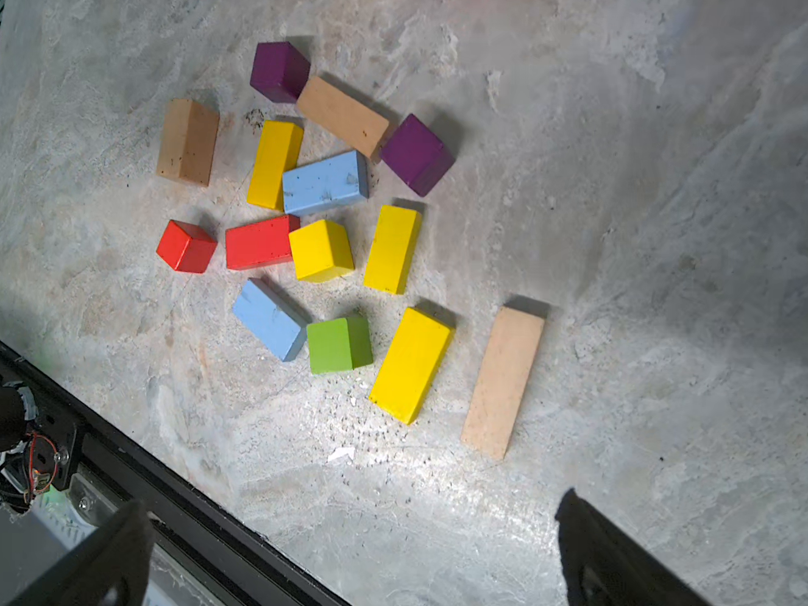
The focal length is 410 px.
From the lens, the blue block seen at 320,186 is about 0.28 metres away.
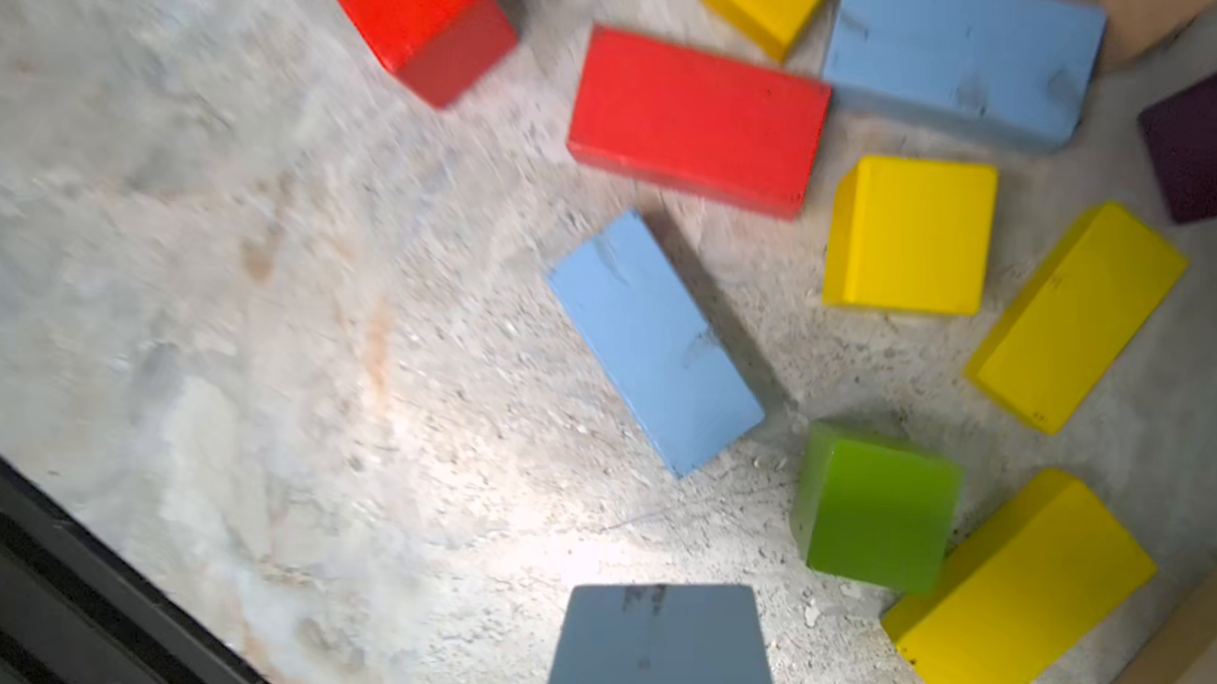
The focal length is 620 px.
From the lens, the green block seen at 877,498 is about 0.14 metres away.
